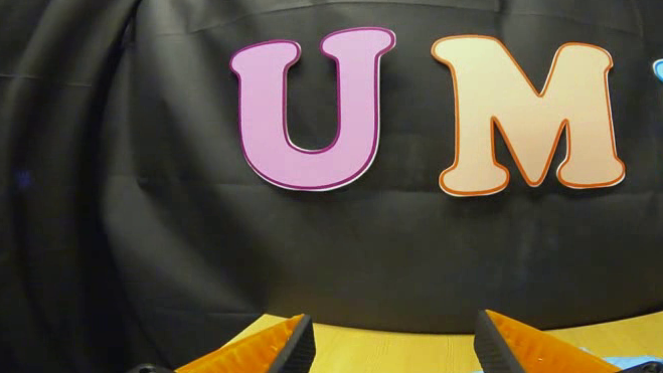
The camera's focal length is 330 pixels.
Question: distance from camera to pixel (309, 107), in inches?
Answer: I'd say 21.9in.

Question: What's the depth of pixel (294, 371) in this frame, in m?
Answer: Roughly 0.111m from the viewpoint.

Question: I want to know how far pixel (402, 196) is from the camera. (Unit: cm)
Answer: Looks like 51.3cm.

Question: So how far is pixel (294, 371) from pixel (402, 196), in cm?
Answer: I'd say 42.9cm.

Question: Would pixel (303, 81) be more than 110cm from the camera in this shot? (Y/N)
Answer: N.

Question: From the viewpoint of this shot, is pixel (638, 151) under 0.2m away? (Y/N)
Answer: N.

